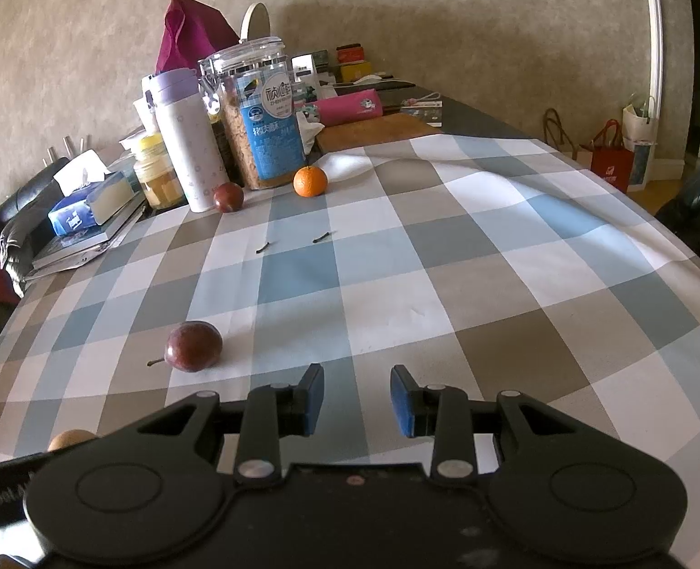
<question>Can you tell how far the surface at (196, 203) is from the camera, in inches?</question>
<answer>roughly 16.1 in</answer>
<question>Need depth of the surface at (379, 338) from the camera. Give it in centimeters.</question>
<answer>roughly 20.9 cm</answer>
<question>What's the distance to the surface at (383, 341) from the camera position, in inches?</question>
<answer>roughly 8.1 in</answer>
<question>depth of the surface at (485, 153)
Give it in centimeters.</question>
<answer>roughly 41.0 cm</answer>
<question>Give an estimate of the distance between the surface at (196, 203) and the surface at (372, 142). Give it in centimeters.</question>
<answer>roughly 25.6 cm</answer>
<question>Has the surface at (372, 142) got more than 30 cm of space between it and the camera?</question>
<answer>yes</answer>
